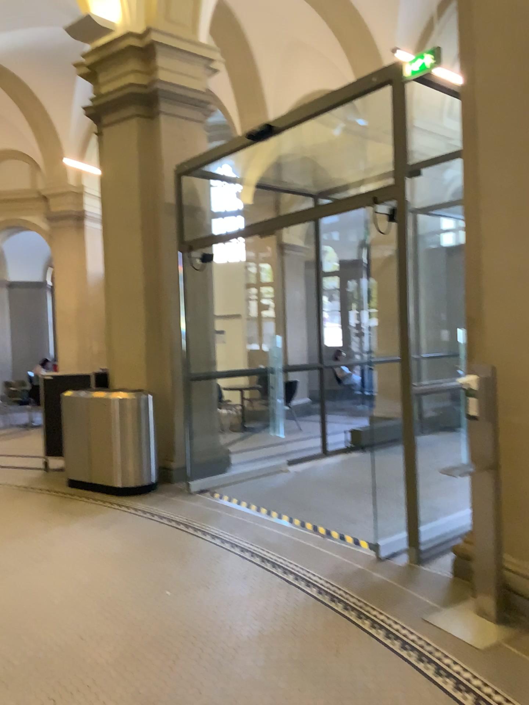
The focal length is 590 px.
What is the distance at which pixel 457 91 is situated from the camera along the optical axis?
3697mm

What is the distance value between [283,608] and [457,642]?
37.5 inches

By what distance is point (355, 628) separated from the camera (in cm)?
308

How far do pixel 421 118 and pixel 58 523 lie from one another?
419cm

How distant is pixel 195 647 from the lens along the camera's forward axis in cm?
294

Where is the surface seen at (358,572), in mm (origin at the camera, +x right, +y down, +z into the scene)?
(616, 1483, 3816)

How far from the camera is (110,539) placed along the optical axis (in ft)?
14.9

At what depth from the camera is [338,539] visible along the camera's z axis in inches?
175

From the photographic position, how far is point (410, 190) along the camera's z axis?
380cm

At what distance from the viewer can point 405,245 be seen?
3.80m

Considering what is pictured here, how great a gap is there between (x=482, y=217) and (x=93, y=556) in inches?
135

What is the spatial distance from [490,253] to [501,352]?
56cm

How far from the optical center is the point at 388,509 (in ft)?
16.4

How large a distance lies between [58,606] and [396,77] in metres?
3.91

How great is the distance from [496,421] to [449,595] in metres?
1.12

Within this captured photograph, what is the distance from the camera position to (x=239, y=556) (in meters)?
4.18

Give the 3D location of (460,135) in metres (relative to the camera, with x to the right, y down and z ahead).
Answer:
(1.20, -1.29, 3.59)

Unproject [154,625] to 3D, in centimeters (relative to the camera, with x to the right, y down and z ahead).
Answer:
(-59, 152, 319)
